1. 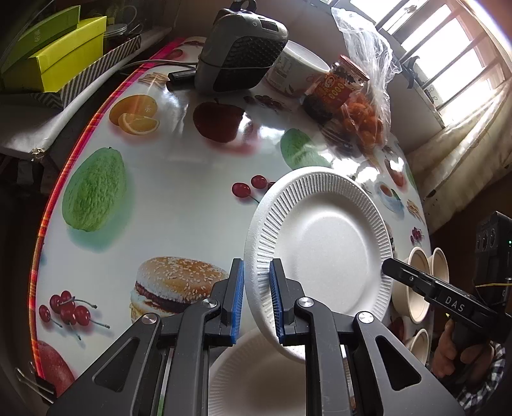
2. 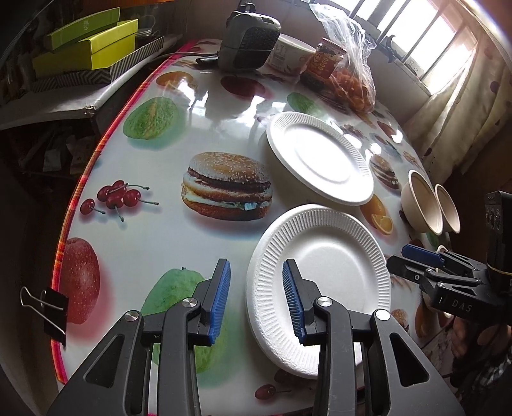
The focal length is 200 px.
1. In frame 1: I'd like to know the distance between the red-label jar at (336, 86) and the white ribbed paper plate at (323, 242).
About 0.272m apart.
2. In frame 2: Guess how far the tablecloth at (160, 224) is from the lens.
The camera is 0.162m from the tablecloth at (160, 224).
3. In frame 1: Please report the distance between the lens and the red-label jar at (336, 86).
0.259m or so.
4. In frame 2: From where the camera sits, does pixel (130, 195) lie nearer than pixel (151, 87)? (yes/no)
yes
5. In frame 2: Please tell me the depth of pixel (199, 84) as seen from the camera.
Maybe 0.268m.
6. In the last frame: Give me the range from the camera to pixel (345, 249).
That's 0.207m.
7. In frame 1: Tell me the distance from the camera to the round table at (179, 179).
The depth is 0.186m.
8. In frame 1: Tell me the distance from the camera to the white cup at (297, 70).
Its depth is about 0.269m.
